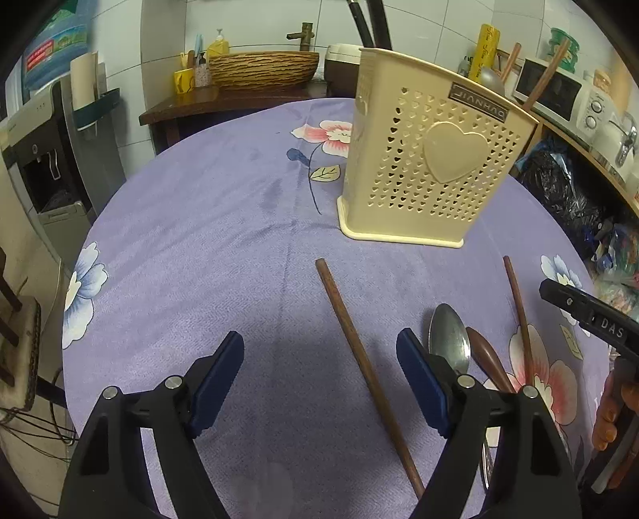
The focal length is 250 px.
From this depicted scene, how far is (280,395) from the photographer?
12.6 cm

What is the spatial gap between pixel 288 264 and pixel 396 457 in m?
0.15

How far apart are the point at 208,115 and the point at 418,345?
0.83m

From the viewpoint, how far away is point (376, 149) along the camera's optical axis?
146mm

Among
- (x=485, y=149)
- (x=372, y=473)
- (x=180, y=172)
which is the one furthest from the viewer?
(x=180, y=172)

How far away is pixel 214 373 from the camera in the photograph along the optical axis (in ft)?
0.26

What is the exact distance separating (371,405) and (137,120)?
980mm

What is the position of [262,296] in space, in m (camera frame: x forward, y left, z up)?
(0.165, 0.040, -0.020)

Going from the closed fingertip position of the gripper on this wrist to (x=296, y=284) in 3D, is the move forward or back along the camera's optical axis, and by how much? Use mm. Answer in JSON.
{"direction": "forward", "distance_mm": 44}

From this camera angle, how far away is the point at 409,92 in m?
0.11

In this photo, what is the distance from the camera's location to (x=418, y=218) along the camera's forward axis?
19.7 centimetres

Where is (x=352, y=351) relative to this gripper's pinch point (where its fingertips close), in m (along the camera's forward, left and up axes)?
(0.017, -0.021, -0.018)

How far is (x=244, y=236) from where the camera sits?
19.7cm

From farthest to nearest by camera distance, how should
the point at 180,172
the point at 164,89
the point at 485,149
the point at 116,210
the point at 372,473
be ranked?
the point at 164,89 > the point at 180,172 > the point at 116,210 > the point at 485,149 > the point at 372,473

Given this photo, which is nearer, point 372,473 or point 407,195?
point 372,473

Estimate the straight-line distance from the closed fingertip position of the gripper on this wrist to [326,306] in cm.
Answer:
3.7

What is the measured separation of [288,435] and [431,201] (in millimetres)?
195

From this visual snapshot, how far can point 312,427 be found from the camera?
0.12 metres

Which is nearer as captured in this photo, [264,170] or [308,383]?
[308,383]

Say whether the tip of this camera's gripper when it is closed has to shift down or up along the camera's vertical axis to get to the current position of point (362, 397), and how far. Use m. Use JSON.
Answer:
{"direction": "down", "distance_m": 0.042}

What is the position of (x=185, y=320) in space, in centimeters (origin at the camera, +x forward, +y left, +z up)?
(14.5, 9.1, -3.5)

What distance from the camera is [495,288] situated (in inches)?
7.75

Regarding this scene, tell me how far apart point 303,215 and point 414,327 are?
0.14 metres

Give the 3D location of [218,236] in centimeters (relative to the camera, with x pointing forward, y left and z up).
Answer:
(19.4, 8.6, 2.7)

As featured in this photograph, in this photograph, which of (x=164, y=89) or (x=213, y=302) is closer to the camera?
(x=213, y=302)

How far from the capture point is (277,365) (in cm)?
13.7
